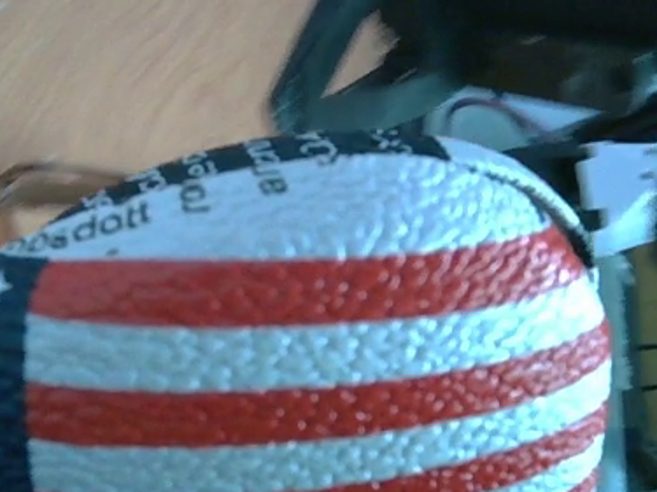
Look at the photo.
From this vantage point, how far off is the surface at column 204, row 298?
about 5.2 cm

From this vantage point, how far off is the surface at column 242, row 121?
about 44.5 cm

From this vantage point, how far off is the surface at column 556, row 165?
about 43.3 cm

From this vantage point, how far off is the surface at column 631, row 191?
about 41.6 cm

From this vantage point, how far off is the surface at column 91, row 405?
about 5.1 cm

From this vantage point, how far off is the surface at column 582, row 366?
about 6.2 cm

